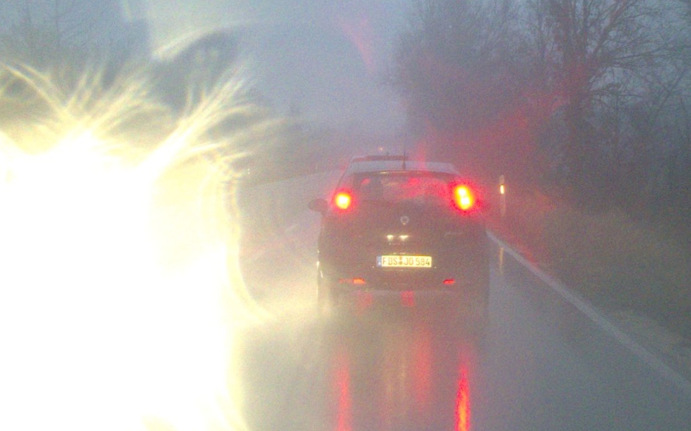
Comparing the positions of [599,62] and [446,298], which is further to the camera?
[599,62]

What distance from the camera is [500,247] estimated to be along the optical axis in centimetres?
1919

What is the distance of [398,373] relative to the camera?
19.2 m

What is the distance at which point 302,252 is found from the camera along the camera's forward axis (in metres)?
19.3

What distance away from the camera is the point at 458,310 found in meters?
19.2

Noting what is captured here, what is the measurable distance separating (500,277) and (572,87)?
40.4 meters

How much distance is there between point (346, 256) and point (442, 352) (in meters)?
1.25

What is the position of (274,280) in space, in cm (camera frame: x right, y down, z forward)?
(-65, 60, 1941)

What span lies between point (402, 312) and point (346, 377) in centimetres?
78

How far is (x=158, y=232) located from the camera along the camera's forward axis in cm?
2793

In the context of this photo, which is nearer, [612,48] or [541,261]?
[541,261]

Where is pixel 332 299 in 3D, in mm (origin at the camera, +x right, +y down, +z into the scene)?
(-117, 757, 19213)

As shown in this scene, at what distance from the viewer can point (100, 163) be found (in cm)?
2770

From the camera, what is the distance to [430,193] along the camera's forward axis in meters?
19.4

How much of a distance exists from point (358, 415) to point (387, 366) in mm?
555

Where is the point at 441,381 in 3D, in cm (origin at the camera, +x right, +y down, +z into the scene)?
(88, 151, 1934)

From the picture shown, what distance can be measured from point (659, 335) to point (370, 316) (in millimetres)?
2675

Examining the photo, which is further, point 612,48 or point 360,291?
point 612,48

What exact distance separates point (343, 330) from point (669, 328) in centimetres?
296

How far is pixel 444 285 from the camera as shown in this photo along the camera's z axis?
19.2 m

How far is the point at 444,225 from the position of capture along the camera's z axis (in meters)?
19.2
